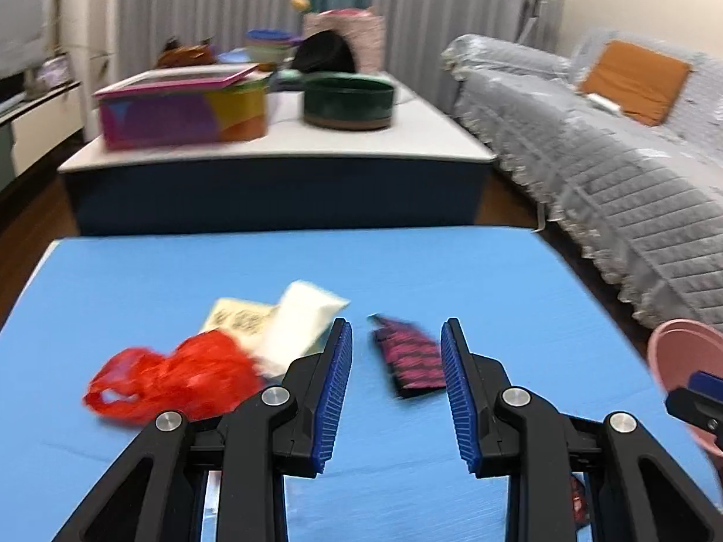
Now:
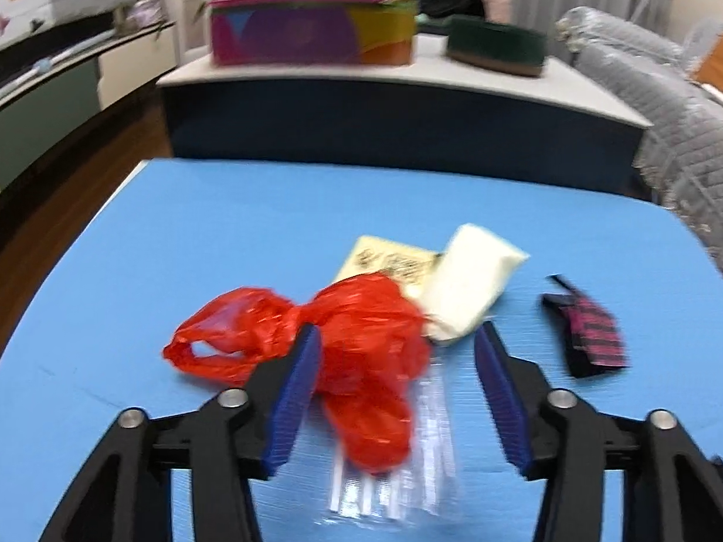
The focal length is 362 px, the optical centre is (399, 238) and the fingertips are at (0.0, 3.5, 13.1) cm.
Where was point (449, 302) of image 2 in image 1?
[278, 347]
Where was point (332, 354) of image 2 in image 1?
[175, 392]
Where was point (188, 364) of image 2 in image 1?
[101, 408]
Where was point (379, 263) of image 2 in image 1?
[230, 320]
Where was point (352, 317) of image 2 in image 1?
[190, 364]
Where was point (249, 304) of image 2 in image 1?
[134, 360]
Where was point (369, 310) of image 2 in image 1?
[202, 358]
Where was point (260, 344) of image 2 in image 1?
[143, 389]
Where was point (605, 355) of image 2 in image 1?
[420, 378]
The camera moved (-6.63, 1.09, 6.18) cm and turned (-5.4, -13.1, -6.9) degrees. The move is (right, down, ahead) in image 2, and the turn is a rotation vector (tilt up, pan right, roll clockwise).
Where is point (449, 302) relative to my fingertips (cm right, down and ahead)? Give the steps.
Match in image 1: (278, 347)
Lens distortion: too large to triangulate
Depth by eye ≈ 20.5 cm
Right of the camera = (x - centre x) * depth / focal length = (449 - 399) * 20.5 / 362 = 2.8 cm
Down from the camera = (y - centre y) * depth / focal length = (302 - 238) * 20.5 / 362 = 3.6 cm
From the fingertips = (right, down, depth) - fingertips = (2.8, 3.6, 20.5) - (0.0, 3.5, 13.1) = (2.8, 0.1, 7.4) cm
Between the fingers? no
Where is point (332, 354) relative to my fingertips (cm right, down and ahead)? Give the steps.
Match in image 1: (175, 392)
Lens distortion: too large to triangulate
Depth by eye ≈ 14.3 cm
Right of the camera ≈ -2.8 cm
Down from the camera ≈ 4.8 cm
From the fingertips = (right, down, depth) - fingertips = (-2.8, 4.8, 14.3) - (0.0, 3.5, 13.1) = (-2.8, 1.3, 1.2) cm
Between the fingers? maybe
